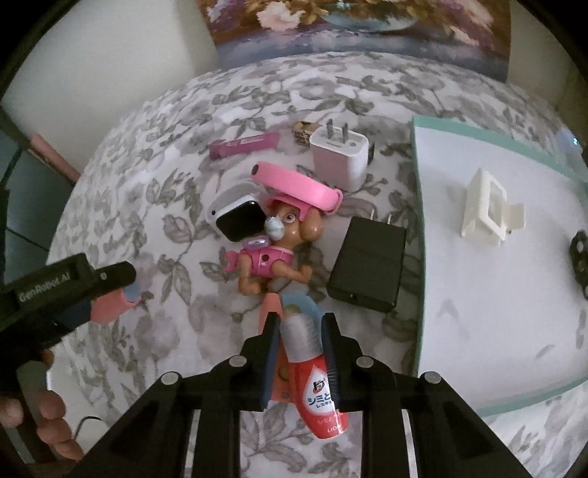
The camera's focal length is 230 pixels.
How far away from the viewer does the toy dog at (274, 254) sit? Round it. Answer in a sentence.
=> The depth is 0.15 m.
Under 0.2 m from the camera, the point at (350, 317)? (Y/N)
=> Y
For this image, determine the depth of the point at (317, 252). Round it. Answer in a sentence.
=> It's roughly 0.17 m from the lens.
Distance, the point at (200, 378) to the toy dog at (274, 254)? Round it. Answer in a sentence.
=> I get 0.09 m.
Is the point at (142, 175) nearer than 0.1 m to the camera or not? (Y/N)
=> N
Who's farther from the camera here, the point at (446, 364) or the point at (431, 224)? Tell me briefly.
=> The point at (431, 224), I'd say.
depth of the point at (200, 378)
Round it. Tell me briefly.
=> About 0.07 m.
